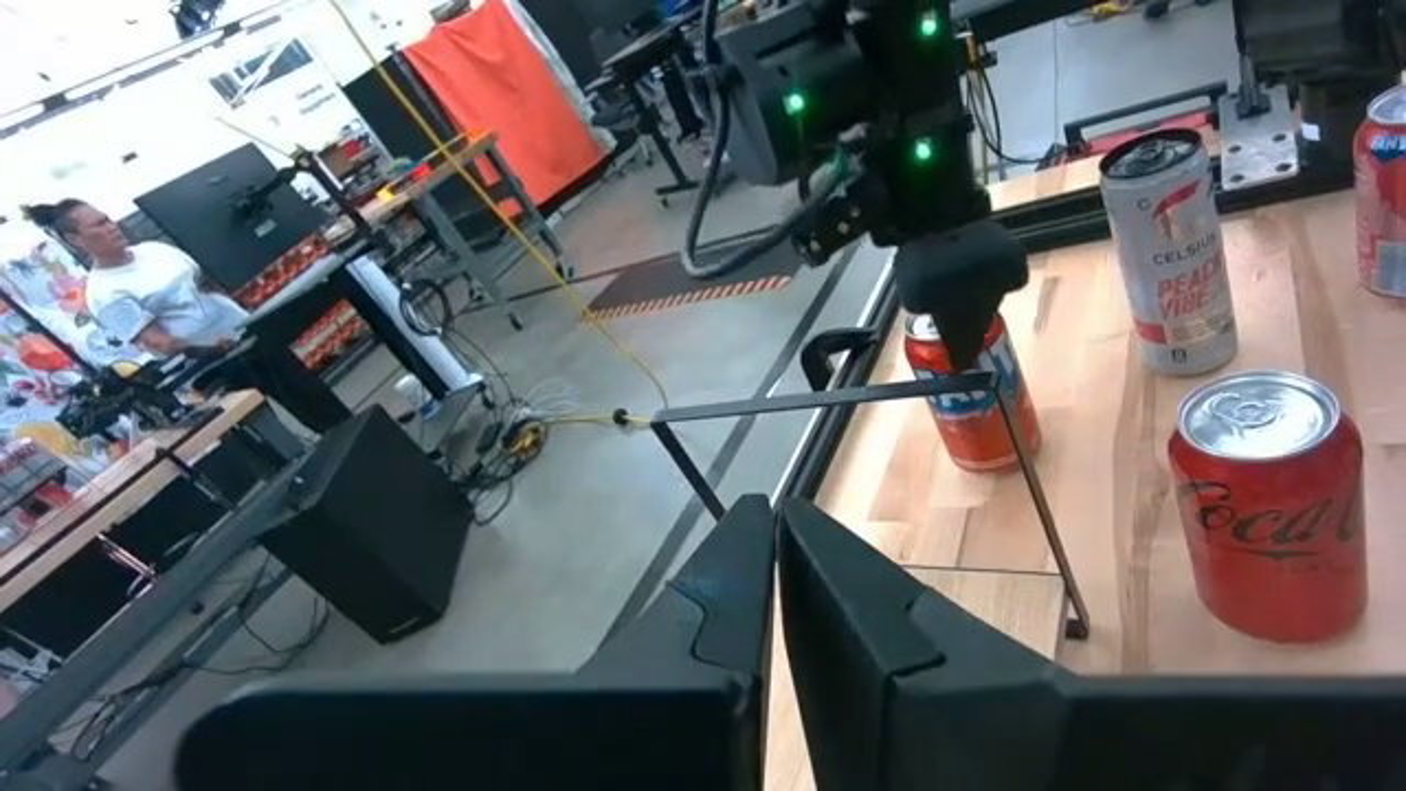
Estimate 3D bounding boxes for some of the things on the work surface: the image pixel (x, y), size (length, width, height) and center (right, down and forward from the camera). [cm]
1. red soda can: [1266, 466]; [5.8, 5.5, 12.1]; [25.4, 5.8, 31.0] cm

